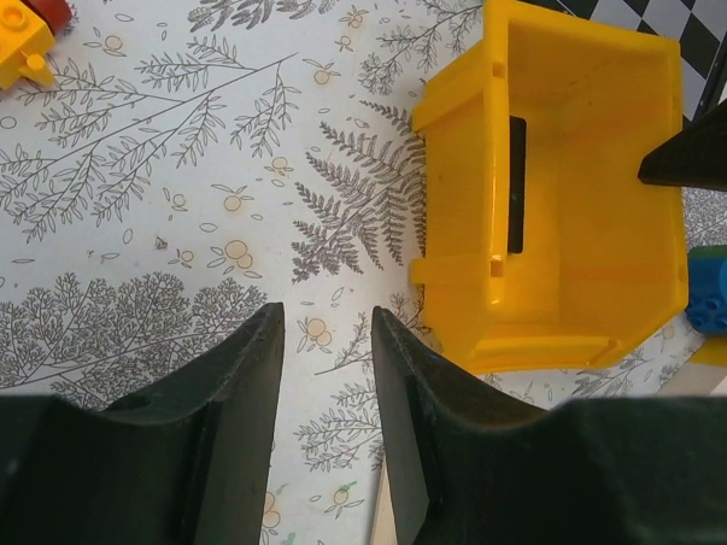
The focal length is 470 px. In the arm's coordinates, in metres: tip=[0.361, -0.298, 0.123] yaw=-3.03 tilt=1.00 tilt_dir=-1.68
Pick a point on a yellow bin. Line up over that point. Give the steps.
Yellow bin: at (597, 279)
Going straight down, the gripper lands at: (261, 310)
Gap right in the image: about 0.185 m
Gap up in the image: about 0.018 m
Image right, in the arm's axes = (cos(yaw), sin(yaw)) = (cos(-3.03), sin(-3.03)) = (-0.994, -0.111)
Image up, in the arm's axes = (-sin(yaw), cos(yaw)) = (0.111, -0.994)
Move = gap right * image right + gap up * image up = 0.185 * (-0.994, -0.111) + 0.018 * (0.111, -0.994) = (-0.182, -0.038) m
Goal = tip + move = (0.361, -0.298) + (-0.182, -0.038) = (0.179, -0.336) m
Length of the move = sqrt((-0.182)^2 + (-0.038)^2) = 0.186 m
Lined up already (within 0.02 m)? 0.186 >= 0.02, so no
